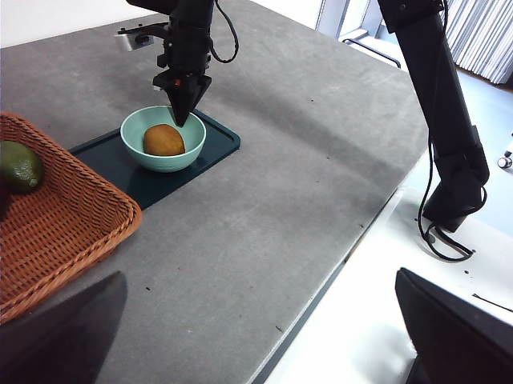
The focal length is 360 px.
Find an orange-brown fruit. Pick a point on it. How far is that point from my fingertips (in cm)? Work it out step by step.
Where the fingertips would meet: at (265, 279), depth ≈ 12.3 cm
Orange-brown fruit: at (163, 140), depth ≈ 54.1 cm
Ahead = object depth − fingertip depth = 54.1 − 12.3 = 41.8 cm
Right of the fingertips ≈ -14.7 cm
Down from the fingertips ≈ -10.7 cm
Distance = √(ahead² + right² + down²) = √(41.8² + (-14.7)² + (-10.7)²) = 45.6 cm
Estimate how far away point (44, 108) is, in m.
0.625
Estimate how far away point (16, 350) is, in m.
0.077
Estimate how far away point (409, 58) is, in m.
0.470
